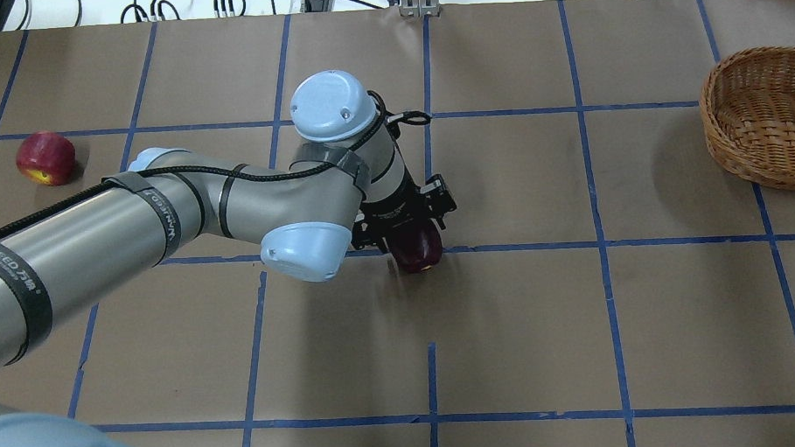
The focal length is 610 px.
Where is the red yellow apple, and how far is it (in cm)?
(45, 158), 91.0 cm
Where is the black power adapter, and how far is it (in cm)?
(314, 2), 116.9 cm
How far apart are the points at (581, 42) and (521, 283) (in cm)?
45.5
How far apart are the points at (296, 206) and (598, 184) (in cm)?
52.6
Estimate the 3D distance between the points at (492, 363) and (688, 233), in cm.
34.2
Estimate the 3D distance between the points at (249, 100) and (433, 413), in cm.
59.6
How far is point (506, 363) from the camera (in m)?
0.810
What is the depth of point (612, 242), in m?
0.873
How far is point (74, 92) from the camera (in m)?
1.045
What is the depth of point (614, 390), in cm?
79.1
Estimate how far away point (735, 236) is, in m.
0.867
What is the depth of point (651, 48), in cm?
101.1
